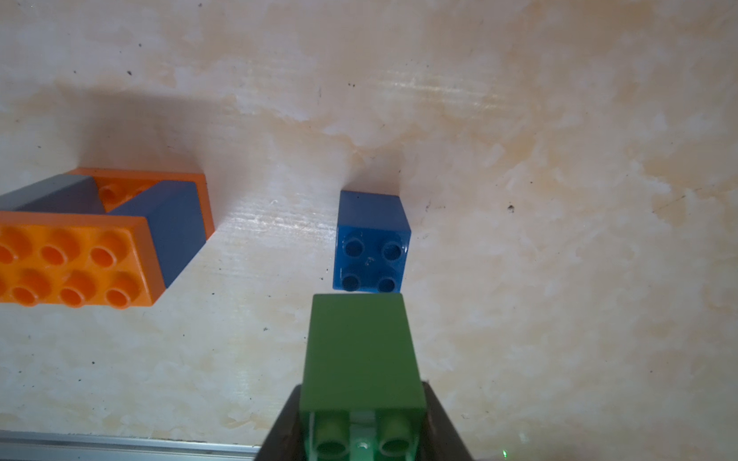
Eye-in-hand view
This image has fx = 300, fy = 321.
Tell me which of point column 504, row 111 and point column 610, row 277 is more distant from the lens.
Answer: point column 610, row 277
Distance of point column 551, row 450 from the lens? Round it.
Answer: roughly 27 centimetres
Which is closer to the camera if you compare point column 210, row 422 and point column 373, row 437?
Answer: point column 373, row 437
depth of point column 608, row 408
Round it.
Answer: roughly 25 centimetres
